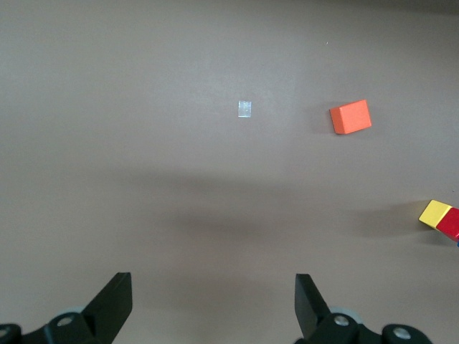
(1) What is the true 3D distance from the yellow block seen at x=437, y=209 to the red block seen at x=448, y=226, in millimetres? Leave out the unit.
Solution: 47
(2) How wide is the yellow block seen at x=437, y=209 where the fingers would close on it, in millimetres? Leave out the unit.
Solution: 37
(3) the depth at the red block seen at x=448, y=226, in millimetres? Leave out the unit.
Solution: 501
